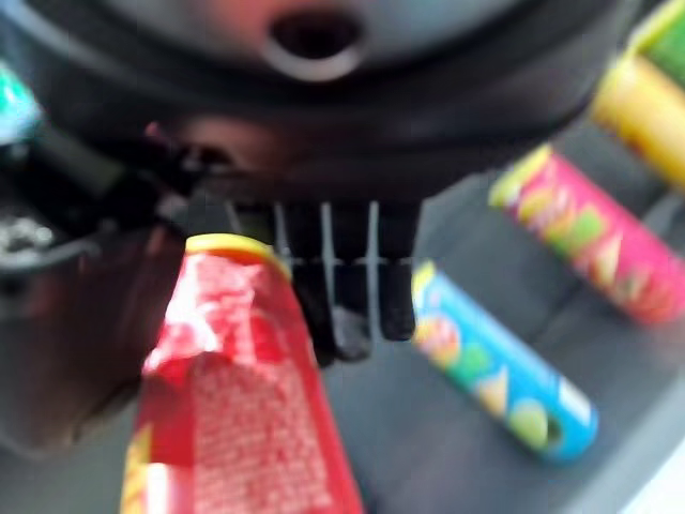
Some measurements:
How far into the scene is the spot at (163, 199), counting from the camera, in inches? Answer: 2.4in
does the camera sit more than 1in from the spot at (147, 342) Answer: yes
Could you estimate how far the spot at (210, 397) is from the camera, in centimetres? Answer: 7.7cm
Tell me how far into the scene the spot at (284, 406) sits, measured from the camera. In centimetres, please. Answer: 7.9cm
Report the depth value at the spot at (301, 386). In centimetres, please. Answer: 8.5cm
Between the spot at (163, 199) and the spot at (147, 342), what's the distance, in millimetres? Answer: 34mm
